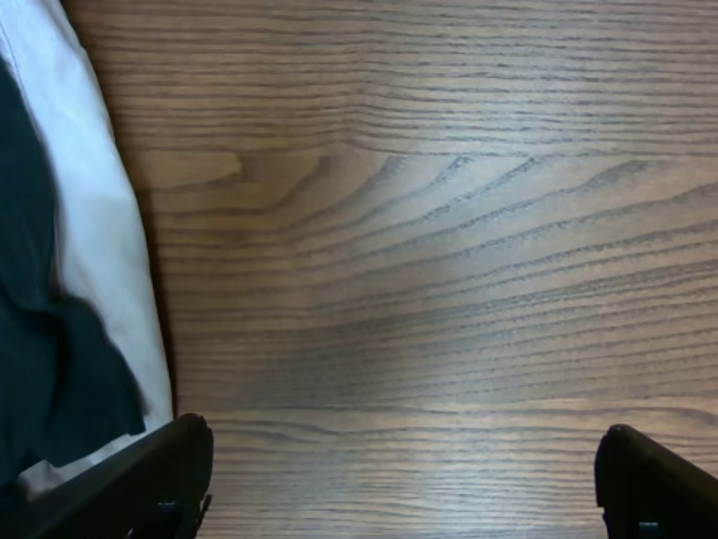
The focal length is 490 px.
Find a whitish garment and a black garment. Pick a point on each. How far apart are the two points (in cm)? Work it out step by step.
Whitish garment: pixel (102, 249), depth ≈ 19.7 cm
Black garment: pixel (33, 391), depth ≈ 19.0 cm
Gap across the image ≈ 6.1 cm
Depth gap = 19.7 - 19.0 = 0.7 cm
Straight-line distance = sqrt(gap across the image^2 + depth gap^2) = sqrt(6.1^2 + 0.7^2) = 6.1 cm
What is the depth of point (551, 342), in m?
0.24
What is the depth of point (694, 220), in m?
0.23
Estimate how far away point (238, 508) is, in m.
0.24
